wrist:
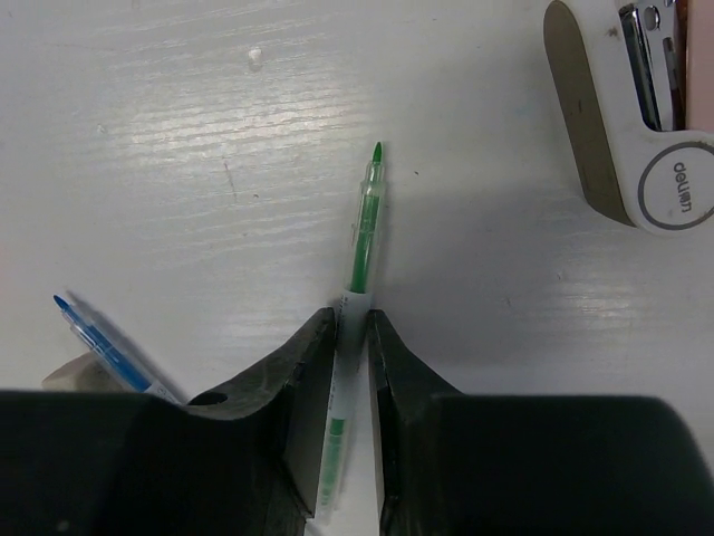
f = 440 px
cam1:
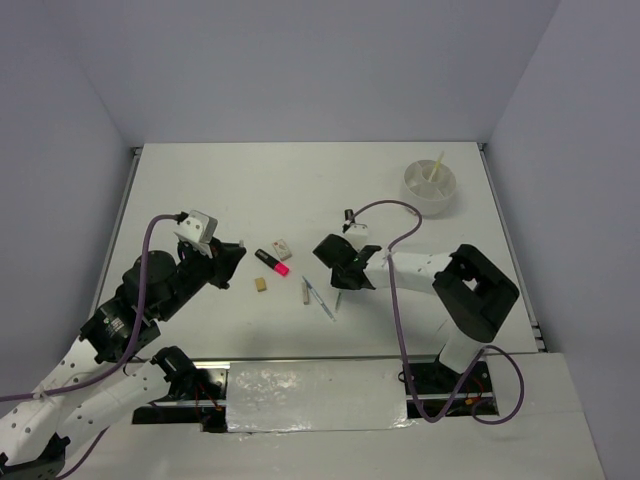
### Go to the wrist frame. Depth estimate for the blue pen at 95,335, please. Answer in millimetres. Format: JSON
{"answer_mm": 156}

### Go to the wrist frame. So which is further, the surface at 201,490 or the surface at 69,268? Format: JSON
{"answer": "surface at 69,268"}

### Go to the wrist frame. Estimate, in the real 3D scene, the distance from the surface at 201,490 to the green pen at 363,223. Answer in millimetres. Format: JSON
{"answer_mm": 101}

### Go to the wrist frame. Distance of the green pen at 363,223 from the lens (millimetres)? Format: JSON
{"answer_mm": 137}

